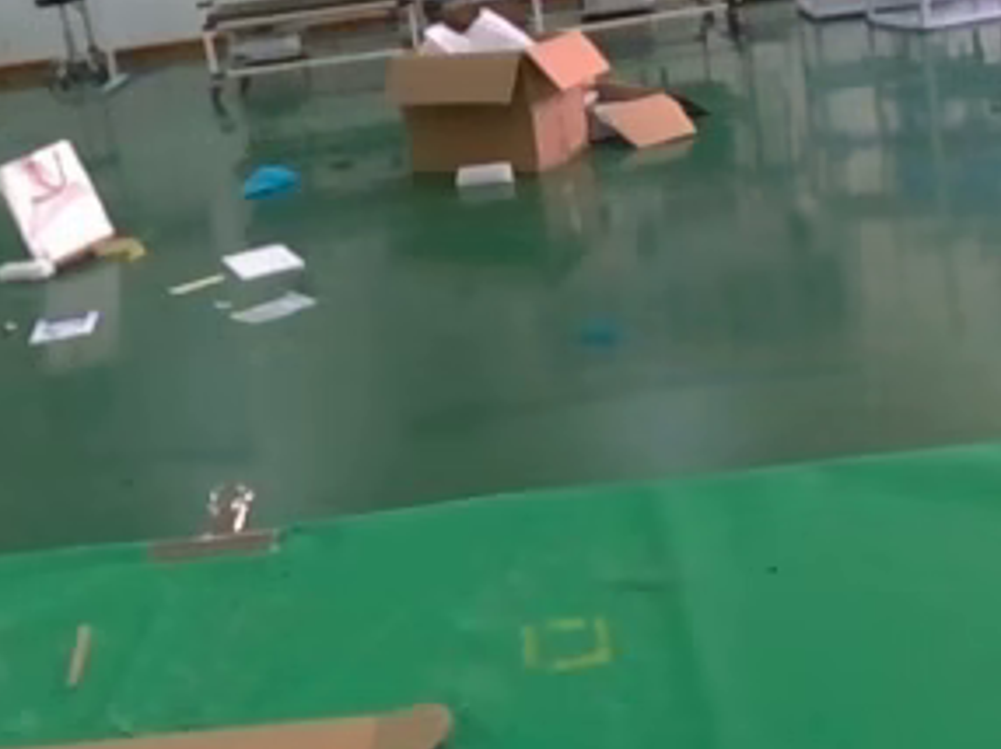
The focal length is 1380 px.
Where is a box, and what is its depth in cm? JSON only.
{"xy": [481, 106], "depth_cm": 433.1}
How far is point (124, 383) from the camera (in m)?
3.318
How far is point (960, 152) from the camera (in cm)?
448.7
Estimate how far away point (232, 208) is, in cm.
470.5
